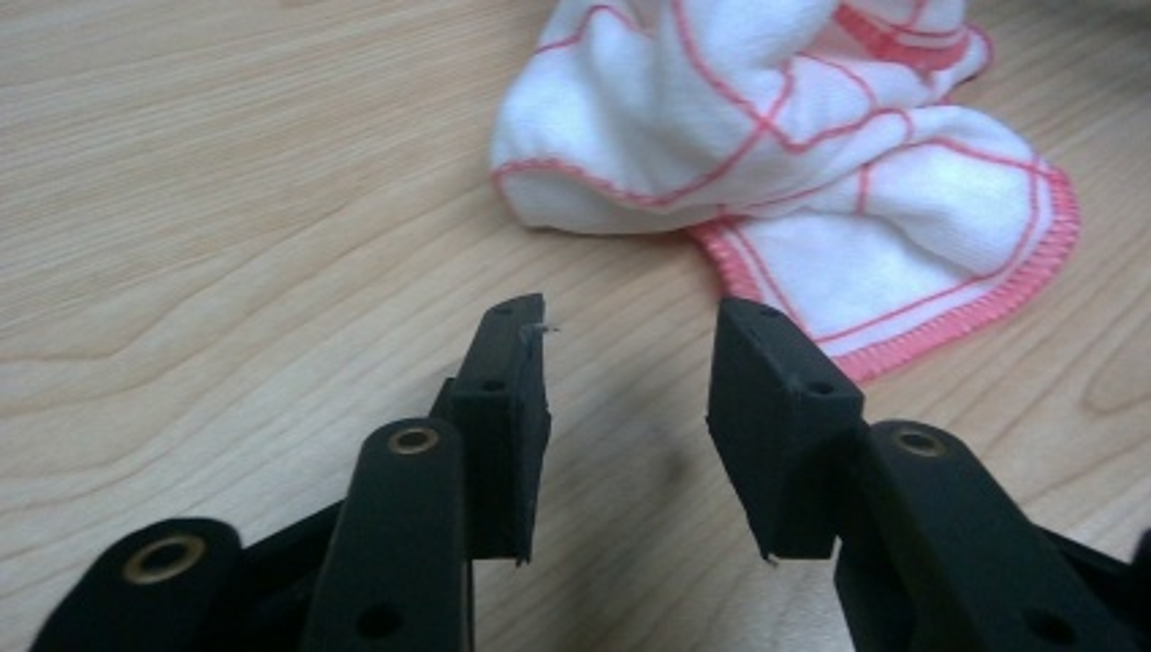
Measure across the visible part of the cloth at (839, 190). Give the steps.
Physical size ~ 13.0 cm
Edge pixels: (500, 190), (1070, 190)
Size in the image = 1070 - 500 = 570 px
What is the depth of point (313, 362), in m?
0.12
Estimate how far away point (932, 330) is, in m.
0.13
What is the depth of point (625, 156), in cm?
11.4
